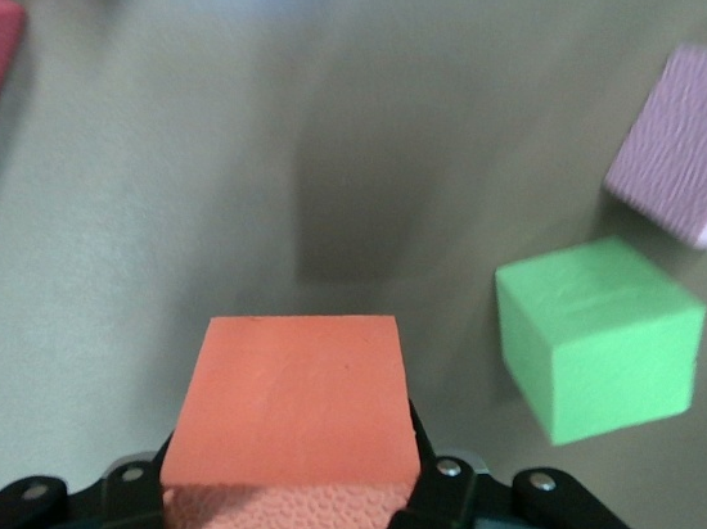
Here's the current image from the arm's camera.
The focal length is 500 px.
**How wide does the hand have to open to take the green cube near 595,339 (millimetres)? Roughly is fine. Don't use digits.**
Ninety-four millimetres.

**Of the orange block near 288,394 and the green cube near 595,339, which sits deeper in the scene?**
The green cube.

